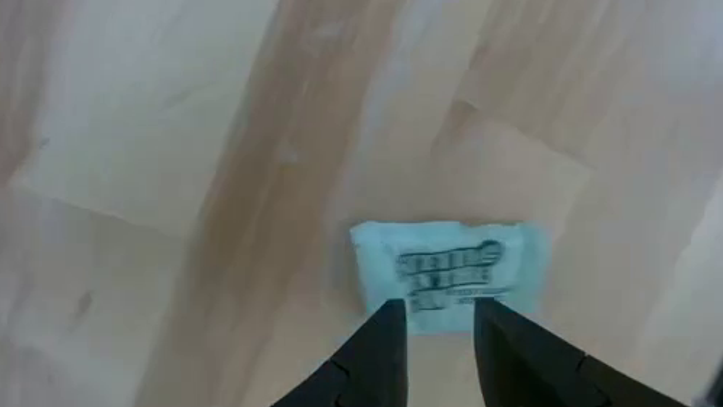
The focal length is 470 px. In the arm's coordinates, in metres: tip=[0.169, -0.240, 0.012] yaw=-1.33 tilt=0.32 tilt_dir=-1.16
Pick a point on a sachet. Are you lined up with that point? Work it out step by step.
Sachet: pixel (449, 267)
Spot straight below the gripper: (406, 278)
Error right in the image ≈ 0.013 m
Error up in the image ≈ 0.002 m
Image right, in the arm's axes = (cos(yaw), sin(yaw)) = (cos(-1.33), sin(-1.33)) = (0.238, -0.971)
Image up, in the arm's axes = (-sin(yaw), cos(yaw)) = (0.971, 0.238)
Move = error right × image right + error up × image up = 0.013 × (0.238, -0.971) + 0.002 × (0.971, 0.238) = (0.005, -0.012) m
Goal = tip + move = (0.169, -0.240) + (0.005, -0.012) = (0.174, -0.252) m
Distance to move = √(0.005² + (-0.012)²) = 0.013 m
Lined up (within 0.02 m)? 0.013 < 0.02, so yes
